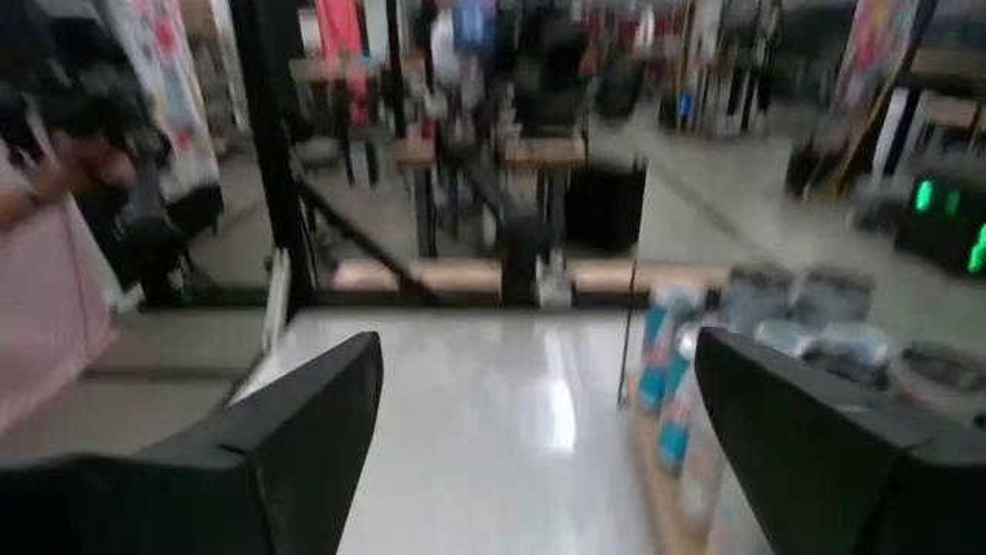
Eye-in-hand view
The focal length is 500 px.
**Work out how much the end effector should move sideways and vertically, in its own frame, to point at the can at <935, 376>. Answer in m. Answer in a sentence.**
To line the gripper up with the can at <935, 376> in its own frame, it should move 0.290 m to the right and 0.125 m down.

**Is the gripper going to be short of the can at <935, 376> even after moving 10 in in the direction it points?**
No.

